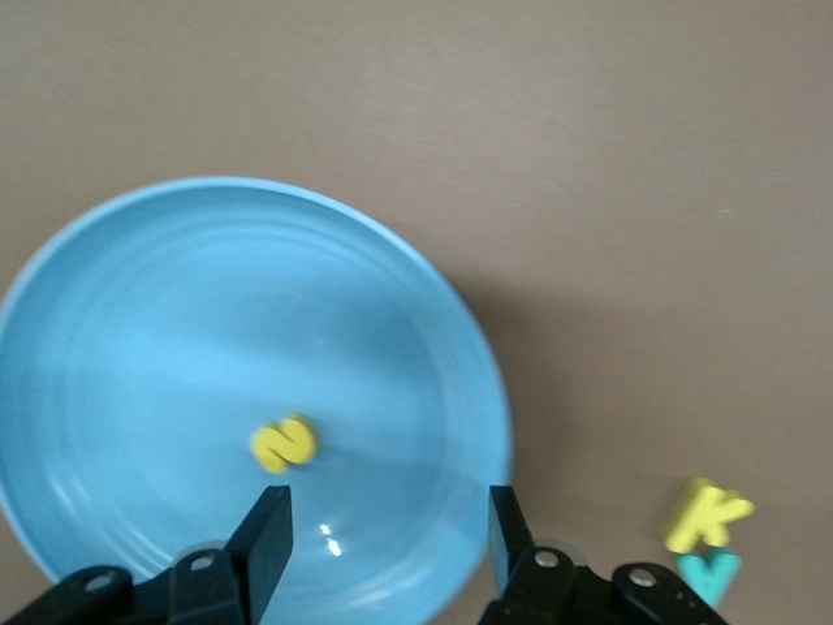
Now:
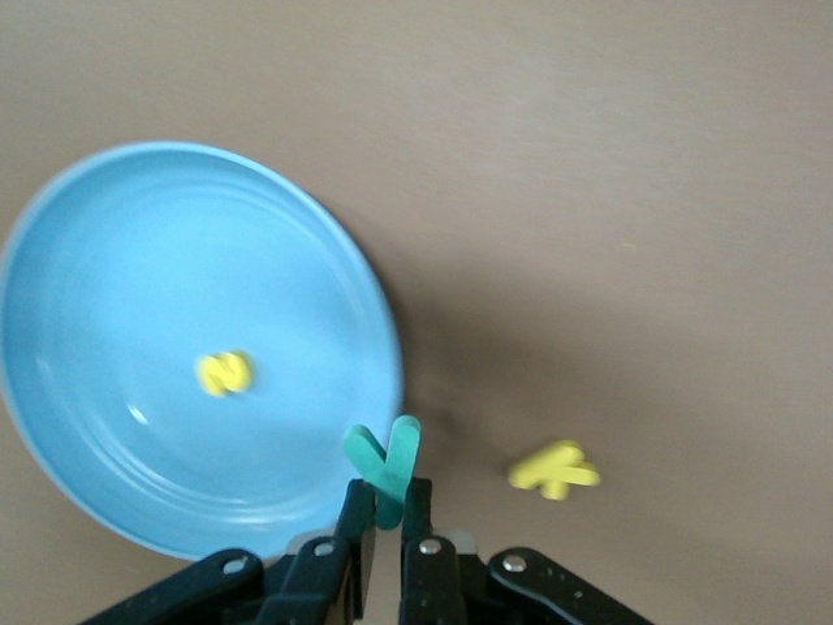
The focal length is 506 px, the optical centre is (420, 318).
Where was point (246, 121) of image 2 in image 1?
[262, 141]
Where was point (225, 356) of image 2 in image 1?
[282, 423]
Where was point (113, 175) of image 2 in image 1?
[110, 232]
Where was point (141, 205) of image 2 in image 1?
[147, 263]
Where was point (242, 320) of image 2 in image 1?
[294, 379]
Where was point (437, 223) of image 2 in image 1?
[512, 224]
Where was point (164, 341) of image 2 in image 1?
[200, 421]
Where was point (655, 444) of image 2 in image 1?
[789, 428]
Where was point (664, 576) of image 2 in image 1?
[820, 571]
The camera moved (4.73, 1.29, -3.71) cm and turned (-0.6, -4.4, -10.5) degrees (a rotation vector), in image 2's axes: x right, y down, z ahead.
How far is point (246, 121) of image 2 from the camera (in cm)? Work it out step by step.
Match in image 1: (262, 141)
Lens distortion: small
With the camera's turn undone = (262, 141) rotated by (0.6, 4.4, 10.5) degrees = (338, 116)
Parallax in x = 338 - 246 = 92 px
Pixels from centre = 338 - 420 = -82 px
Depth = (focal length · move right - pixels from centre · move ahead) / parallax = (506 · 4.73 - (-82) · (-3.71)) / 92 = (2393.38 - 304.22) / 92 = 2089.16 / 92 = 22.7 cm
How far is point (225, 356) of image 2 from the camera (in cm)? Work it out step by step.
Match in image 1: (282, 423)
Lens distortion: small
With the camera's turn undone = (282, 423) rotated by (0.6, 4.4, 10.5) degrees = (307, 393)
Parallax in x = 307 - 225 = 82 px
Pixels from centre = 307 - 420 = -113 px
Depth = (focal length · move right - pixels from centre · move ahead) / parallax = (506 · 4.73 - (-113) · (-3.71)) / 82 = (2393.38 - 419.23) / 82 = 1974.15 / 82 = 24.1 cm
